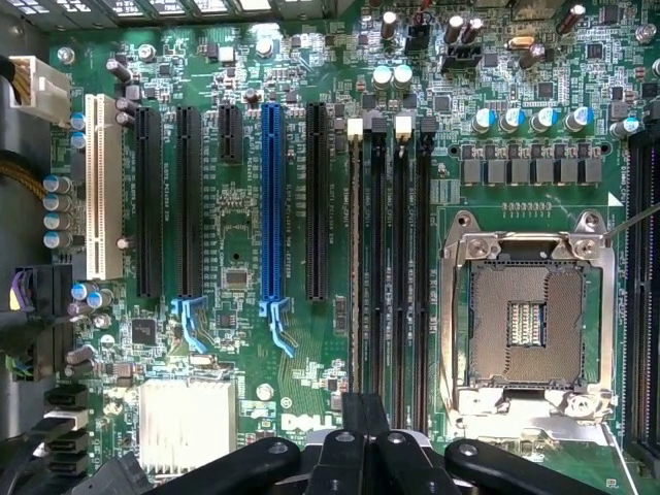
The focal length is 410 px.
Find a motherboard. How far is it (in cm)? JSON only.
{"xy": [367, 200], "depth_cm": 19.0}
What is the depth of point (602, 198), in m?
0.182
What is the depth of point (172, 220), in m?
0.199
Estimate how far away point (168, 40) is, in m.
0.198
